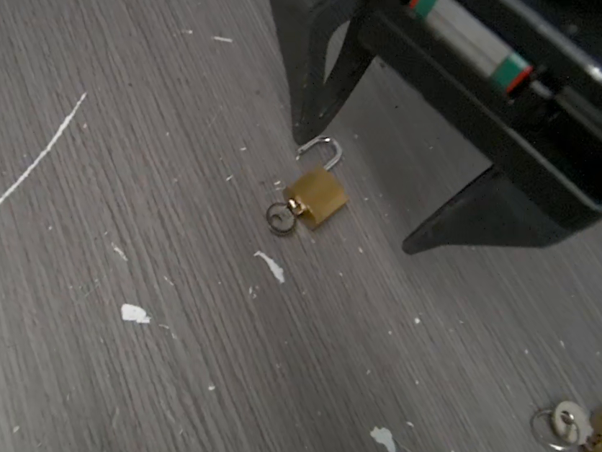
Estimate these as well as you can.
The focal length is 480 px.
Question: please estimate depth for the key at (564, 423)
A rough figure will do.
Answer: 22 centimeters

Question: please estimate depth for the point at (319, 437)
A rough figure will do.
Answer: 18 centimeters

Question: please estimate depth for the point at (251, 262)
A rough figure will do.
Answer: 20 centimeters

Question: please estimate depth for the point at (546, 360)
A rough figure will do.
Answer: 24 centimeters

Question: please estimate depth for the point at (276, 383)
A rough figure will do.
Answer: 19 centimeters

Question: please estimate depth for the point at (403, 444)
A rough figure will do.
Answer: 20 centimeters

